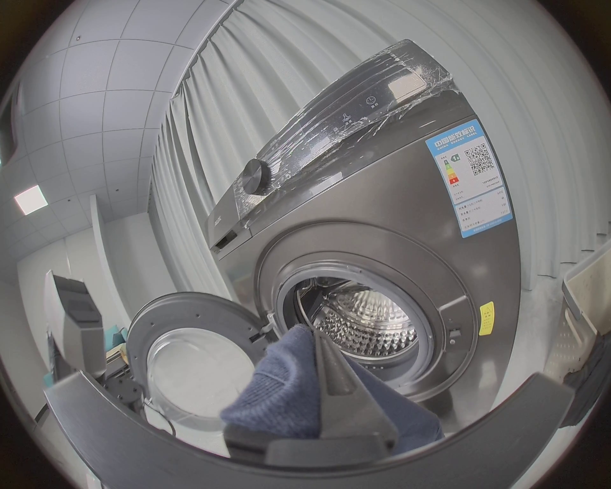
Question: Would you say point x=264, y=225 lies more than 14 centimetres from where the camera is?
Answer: Yes

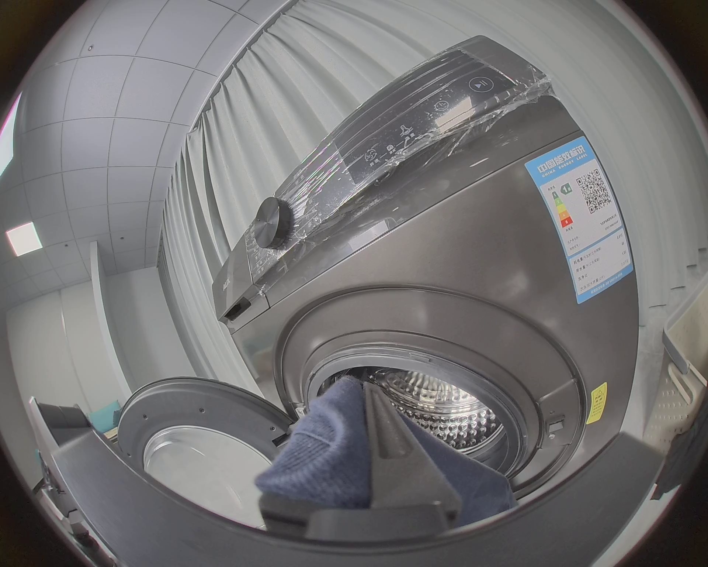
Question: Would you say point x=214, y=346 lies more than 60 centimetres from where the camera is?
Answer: Yes

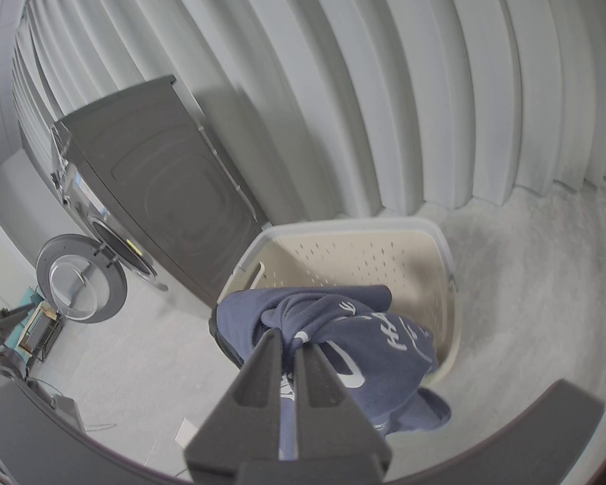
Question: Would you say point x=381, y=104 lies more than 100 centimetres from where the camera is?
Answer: No

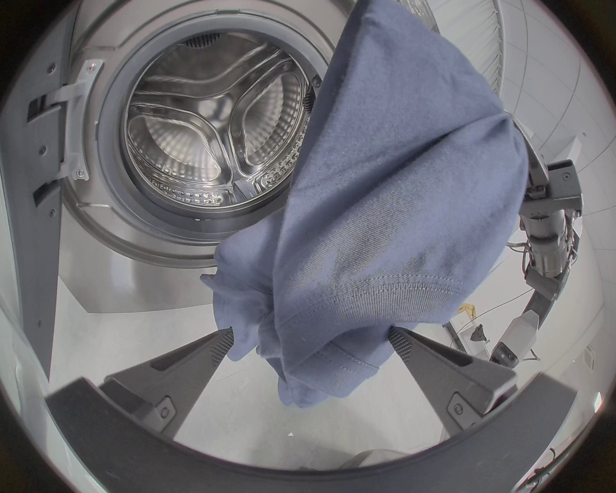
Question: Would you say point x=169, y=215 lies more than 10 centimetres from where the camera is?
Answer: Yes

